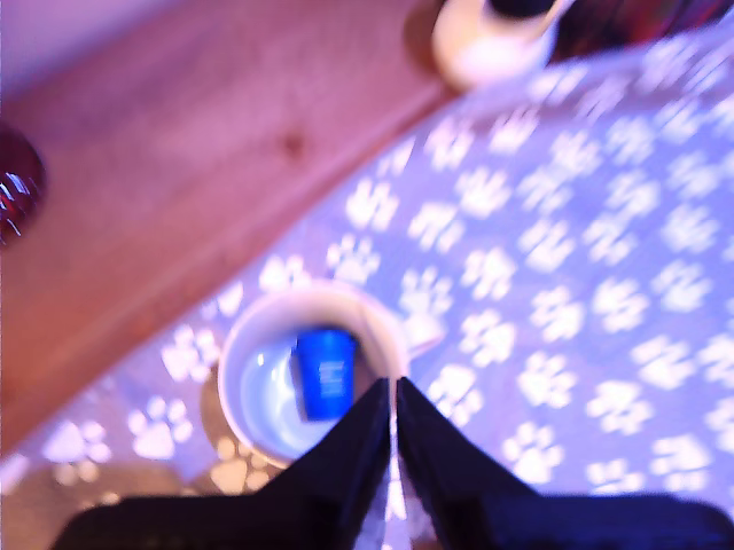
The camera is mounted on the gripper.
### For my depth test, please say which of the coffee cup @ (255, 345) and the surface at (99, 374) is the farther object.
surface at (99, 374)

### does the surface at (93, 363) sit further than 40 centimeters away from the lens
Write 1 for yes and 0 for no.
0

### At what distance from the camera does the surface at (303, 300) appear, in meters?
0.269

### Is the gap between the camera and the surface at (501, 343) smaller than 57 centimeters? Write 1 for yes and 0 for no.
1

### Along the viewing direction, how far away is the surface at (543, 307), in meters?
0.350

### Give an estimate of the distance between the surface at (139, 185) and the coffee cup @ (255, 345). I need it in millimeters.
176

